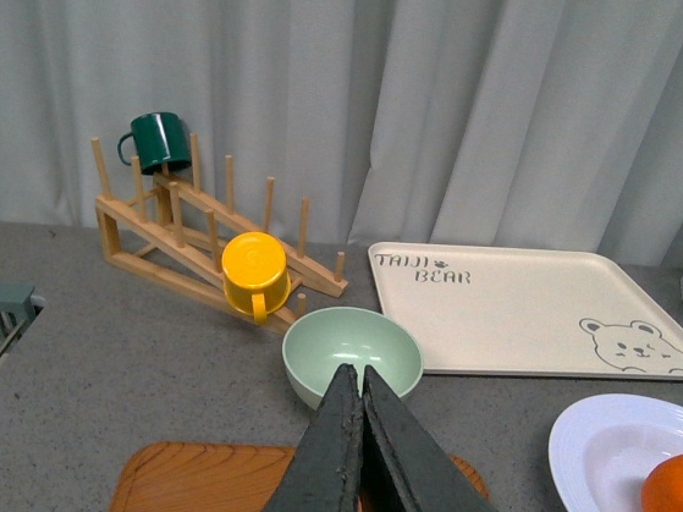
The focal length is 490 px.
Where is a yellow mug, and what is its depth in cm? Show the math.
Position in the image: (254, 273)
Edge pixels: (247, 232), (265, 322)
Size in the image = √((265 − 247)² + (322 − 232)²) = 92 px
Actual size ≈ 9.5 cm
Distance = focal length × actual size ÷ size in the image = 490 × 9.5 ÷ 92 = 50.6 cm
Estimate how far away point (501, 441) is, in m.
0.460
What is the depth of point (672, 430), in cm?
44.9
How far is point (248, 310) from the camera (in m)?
0.532
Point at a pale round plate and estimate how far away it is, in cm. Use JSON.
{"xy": [598, 463], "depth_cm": 43.0}
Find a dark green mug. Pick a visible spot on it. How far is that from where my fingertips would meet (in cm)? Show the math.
Where the fingertips would meet: at (352, 382), depth ≈ 10.2 cm
Dark green mug: at (158, 139), depth ≈ 64.9 cm
Ahead = object depth − fingertip depth = 64.9 − 10.2 = 54.7 cm
Right of the fingertips ≈ -20.4 cm
Down from the fingertips ≈ -22.3 cm
Total distance = √(ahead² + right² + down²) = √(54.7² + (-20.4)² + (-22.3)²) = 62.5 cm
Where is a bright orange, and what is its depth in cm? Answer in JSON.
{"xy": [672, 505], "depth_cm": 36.0}
